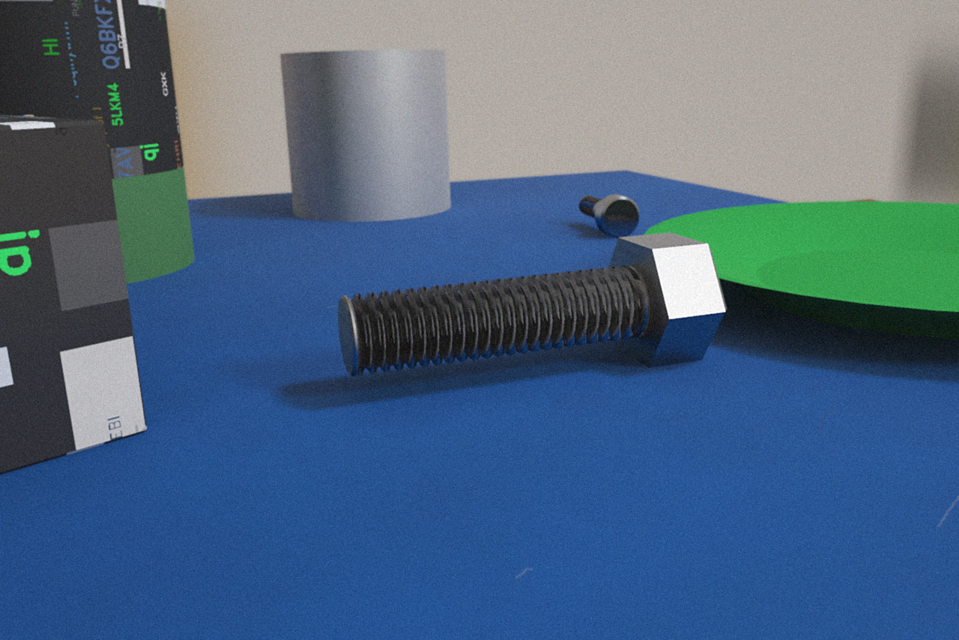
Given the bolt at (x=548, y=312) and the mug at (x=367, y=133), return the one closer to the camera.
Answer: bolt
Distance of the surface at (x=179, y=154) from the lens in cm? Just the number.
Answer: 35.5
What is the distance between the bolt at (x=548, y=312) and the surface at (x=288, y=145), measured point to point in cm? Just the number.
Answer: 30.6
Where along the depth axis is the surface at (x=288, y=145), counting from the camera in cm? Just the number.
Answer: 47.7
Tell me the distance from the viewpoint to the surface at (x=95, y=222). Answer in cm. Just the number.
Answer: 17.6
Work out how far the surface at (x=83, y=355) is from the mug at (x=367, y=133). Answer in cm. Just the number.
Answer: 28.9
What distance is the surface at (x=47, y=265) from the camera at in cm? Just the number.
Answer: 17.1
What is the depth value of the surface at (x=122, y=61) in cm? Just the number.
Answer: 31.8
